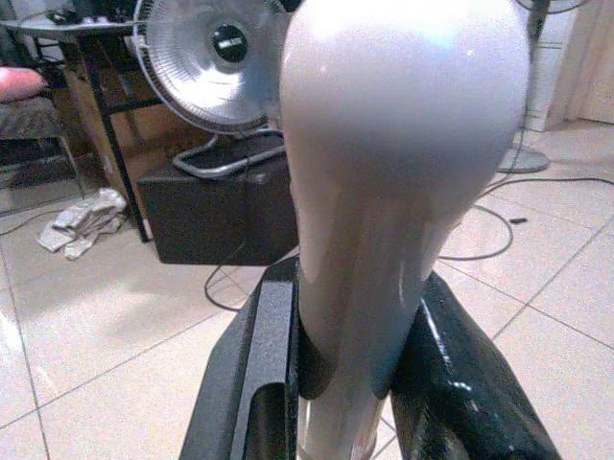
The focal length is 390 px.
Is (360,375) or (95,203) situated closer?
(360,375)

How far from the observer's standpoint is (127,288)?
1.083 m

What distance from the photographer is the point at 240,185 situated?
1008 mm

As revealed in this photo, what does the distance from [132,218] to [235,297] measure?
1.972 feet

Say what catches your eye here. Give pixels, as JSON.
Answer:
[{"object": "broom", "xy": [384, 192]}]

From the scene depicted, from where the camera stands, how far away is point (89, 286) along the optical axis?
43.16 inches

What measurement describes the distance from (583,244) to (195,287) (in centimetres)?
115.2

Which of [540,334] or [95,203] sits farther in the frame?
[95,203]

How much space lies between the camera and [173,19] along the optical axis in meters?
0.913

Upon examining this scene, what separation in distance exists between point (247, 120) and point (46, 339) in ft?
2.424

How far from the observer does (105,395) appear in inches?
32.07

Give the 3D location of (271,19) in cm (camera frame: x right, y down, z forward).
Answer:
(-10.2, -56.5, 103.5)

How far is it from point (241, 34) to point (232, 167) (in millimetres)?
333

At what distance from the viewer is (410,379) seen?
0.218 feet

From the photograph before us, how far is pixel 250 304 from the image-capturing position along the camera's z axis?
70 mm

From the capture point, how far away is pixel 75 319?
0.992 metres

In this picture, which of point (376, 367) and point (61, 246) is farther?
point (61, 246)

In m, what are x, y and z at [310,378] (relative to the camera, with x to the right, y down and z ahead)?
(0.000, 0.028, 0.073)
